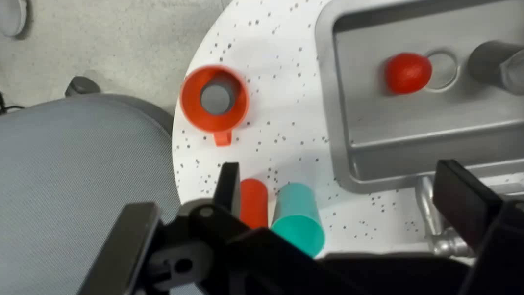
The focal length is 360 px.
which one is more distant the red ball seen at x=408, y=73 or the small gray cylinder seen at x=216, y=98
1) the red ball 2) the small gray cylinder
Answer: 1)
